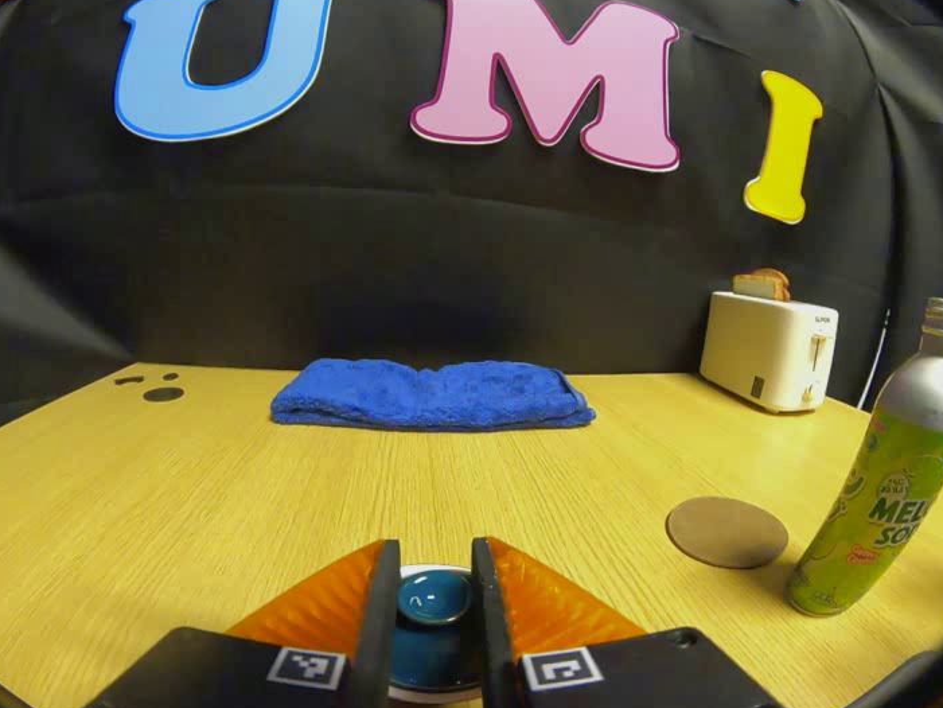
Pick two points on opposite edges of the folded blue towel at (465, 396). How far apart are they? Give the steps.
Physical size ≈ 32.7 cm
Edge pixels: (277, 393), (584, 398)
Size in pixels = √((584 - 277)² + (398 - 393)²) = 307 px
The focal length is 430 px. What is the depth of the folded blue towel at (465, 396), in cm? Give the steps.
Distance = focal length · physical size / size in pixels = 430 · 32.7 / 307 = 45.8 cm
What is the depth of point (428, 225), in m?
0.484
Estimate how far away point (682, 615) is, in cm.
14.1
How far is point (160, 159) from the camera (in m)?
0.402
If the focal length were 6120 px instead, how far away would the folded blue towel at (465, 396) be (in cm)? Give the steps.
Distance = focal length · physical size / size in pixels = 6120 · 32.7 / 307 = 651.9 cm
